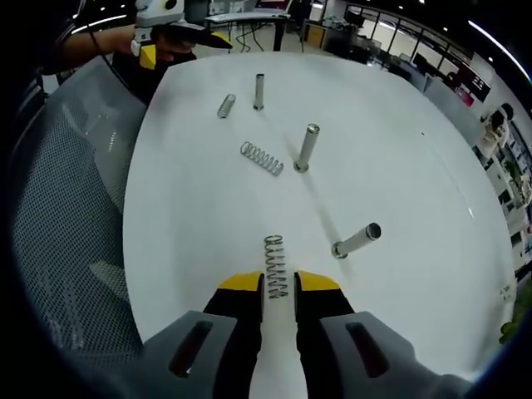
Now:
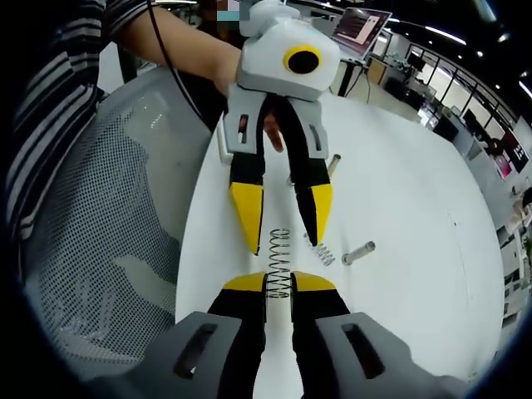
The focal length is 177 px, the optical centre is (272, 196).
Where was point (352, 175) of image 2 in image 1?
[287, 99]
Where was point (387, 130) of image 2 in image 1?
[324, 67]
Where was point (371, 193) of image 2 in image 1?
[312, 109]
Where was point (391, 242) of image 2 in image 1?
[350, 146]
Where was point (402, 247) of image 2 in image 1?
[365, 150]
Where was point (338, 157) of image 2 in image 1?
[260, 75]
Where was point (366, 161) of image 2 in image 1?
[302, 88]
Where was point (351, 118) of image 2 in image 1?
[282, 63]
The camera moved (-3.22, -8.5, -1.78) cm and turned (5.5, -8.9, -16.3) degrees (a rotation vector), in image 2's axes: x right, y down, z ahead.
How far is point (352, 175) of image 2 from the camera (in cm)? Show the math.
Same point in image 1: (287, 99)
Lens distortion: too large to triangulate
Depth by eye ~ 29.5 cm
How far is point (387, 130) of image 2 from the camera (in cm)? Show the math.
Same point in image 1: (324, 67)
Lens distortion: too large to triangulate
Depth by eye ~ 43.6 cm
